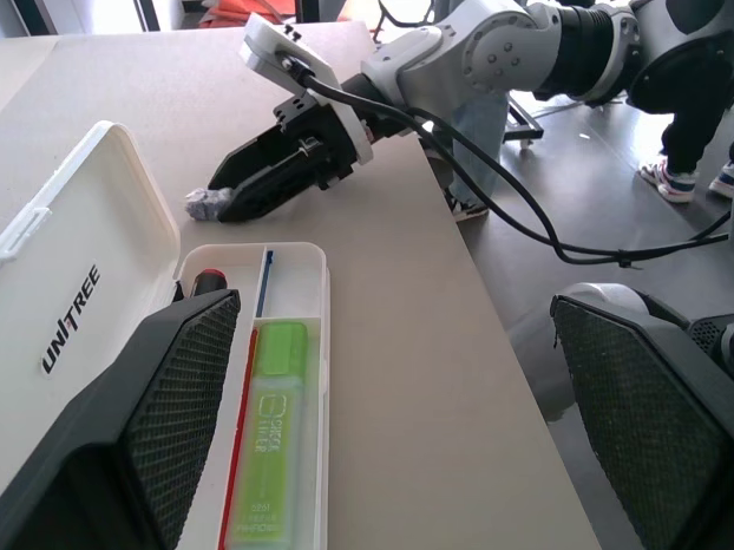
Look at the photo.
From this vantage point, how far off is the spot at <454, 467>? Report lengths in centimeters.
about 19.8 centimeters
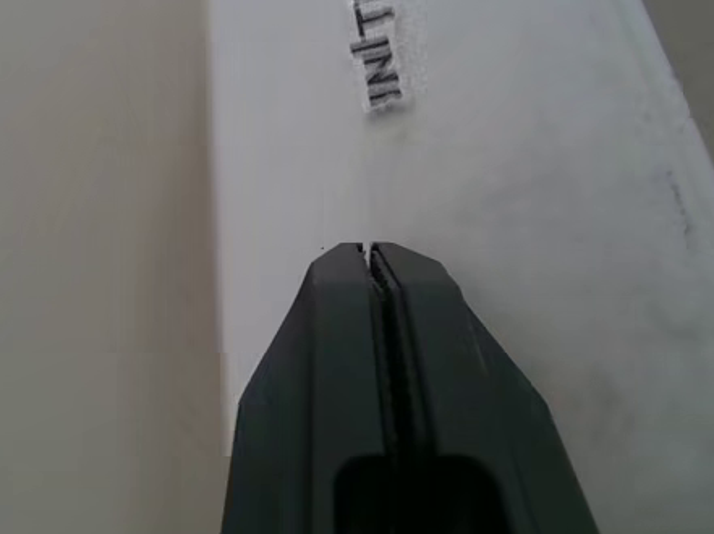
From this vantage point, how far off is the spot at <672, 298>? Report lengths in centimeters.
about 8.3 centimeters
